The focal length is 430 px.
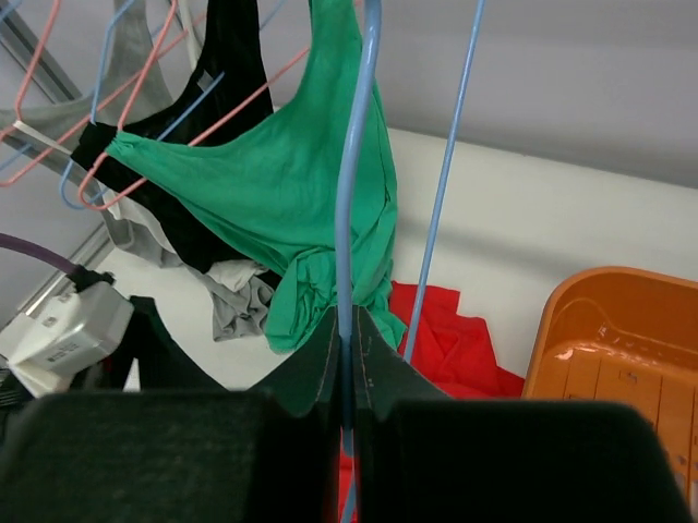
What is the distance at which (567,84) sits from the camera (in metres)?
0.651

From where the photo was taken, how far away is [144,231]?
2.274 ft

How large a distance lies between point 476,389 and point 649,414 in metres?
0.189

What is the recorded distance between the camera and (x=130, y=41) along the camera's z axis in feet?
1.913

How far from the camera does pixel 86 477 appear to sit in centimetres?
3.1

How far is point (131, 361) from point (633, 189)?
2.433 feet

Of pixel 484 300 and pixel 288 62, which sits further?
pixel 288 62

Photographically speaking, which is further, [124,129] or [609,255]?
[609,255]

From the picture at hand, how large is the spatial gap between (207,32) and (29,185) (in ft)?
1.641

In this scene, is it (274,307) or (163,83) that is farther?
(163,83)

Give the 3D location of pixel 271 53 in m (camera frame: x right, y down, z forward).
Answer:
(-0.167, -0.450, 0.891)

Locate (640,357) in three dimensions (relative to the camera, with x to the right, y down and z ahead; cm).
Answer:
(34.6, 10.9, 50.3)

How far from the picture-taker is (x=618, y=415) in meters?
0.033

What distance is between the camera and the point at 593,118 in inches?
26.48

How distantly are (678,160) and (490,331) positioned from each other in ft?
1.379

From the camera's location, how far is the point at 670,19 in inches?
21.00

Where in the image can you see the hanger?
(348, 163)

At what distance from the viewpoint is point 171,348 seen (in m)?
0.336
